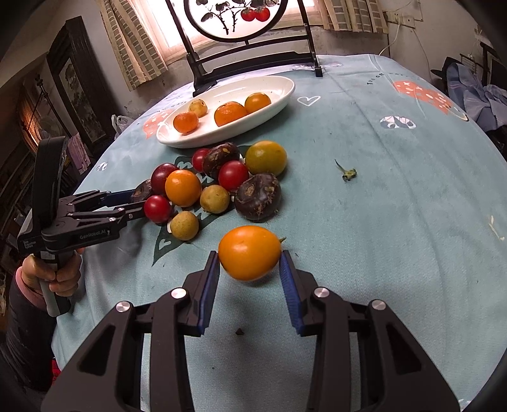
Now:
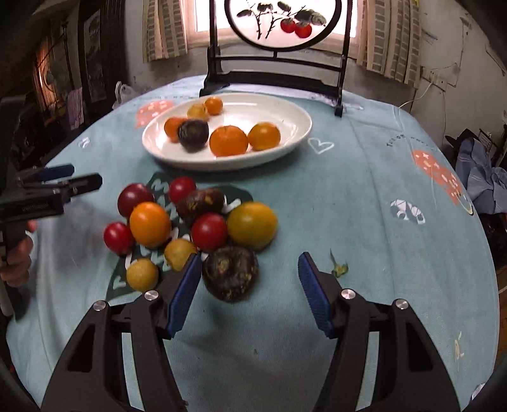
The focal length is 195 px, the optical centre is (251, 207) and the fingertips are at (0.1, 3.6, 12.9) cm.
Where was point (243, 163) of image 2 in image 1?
[246, 125]
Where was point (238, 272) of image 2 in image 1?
[262, 187]
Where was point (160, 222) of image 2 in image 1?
[191, 180]
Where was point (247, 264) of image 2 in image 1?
[268, 181]
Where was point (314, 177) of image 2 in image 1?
[309, 121]
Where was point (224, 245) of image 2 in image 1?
[247, 178]
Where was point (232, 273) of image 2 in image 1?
[258, 190]
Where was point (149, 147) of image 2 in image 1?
[165, 140]
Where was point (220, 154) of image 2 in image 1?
[226, 123]
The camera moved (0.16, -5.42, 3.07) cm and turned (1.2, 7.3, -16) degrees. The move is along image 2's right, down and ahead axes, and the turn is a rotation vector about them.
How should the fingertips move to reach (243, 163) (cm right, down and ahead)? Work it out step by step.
Same point in image 1: (246, 125)
Lens distortion: too large to triangulate
Depth by eye ≈ 19.7 cm
Right of the camera = (x - centre x) * depth / focal length = (243 - 251) * 19.7 / 195 = -0.8 cm
Down from the camera = (y - centre y) * depth / focal length = (163 - 207) * 19.7 / 195 = -4.4 cm
From the fingertips = (right, down, depth) - fingertips = (-0.8, -4.4, 19.7) - (0.1, 3.6, 12.9) = (-0.9, -8.0, 6.8) cm
Between the fingers? no
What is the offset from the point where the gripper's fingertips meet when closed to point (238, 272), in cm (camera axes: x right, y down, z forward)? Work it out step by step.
Same point in image 1: (262, 187)
Lens distortion: small
Without the rotation = (262, 187) rotated by (-1.2, -7.3, 16) degrees = (242, 191)
Shift in y = 191 - 272 = -81 px
Pixels from centre = 191 - 207 = -16 px
Depth = (focal length * move down - pixels from centre * move ahead) / shift = (195 * (-5.42) - (-16) * 3.07) / (-81) = (-1056.9 - (-49.12)) / (-81) = -1007.78 / (-81) = 12.4 cm
Right of the camera = (x - centre x) * depth / focal length = (238 - 251) * 12.4 / 195 = -0.8 cm
Down from the camera = (y - centre y) * depth / focal length = (272 - 207) * 12.4 / 195 = 4.1 cm
From the fingertips = (right, down, depth) - fingertips = (-0.8, 4.1, 12.4) - (0.1, 3.6, 12.9) = (-0.9, 0.5, -0.5) cm
Between the fingers? yes
